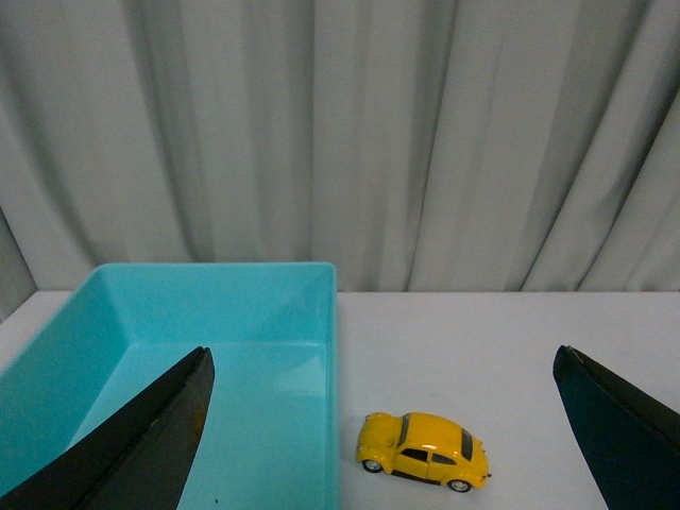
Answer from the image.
[INFO] less depth (the point at (174, 344) vs the turquoise bin at (333, 351)): turquoise bin at (333, 351)
[INFO] lens-to-point at (163, 139) distance (inches): 17
[INFO] viewer distance to the yellow beetle toy at (425, 449) (inches): 13
[INFO] the point at (323, 128) distance from viewpoint (inches): 17
[INFO] camera range to the point at (204, 154) (inches): 18
[INFO] the turquoise bin at (333, 351) to the yellow beetle toy at (425, 449) straight line (inches): 4
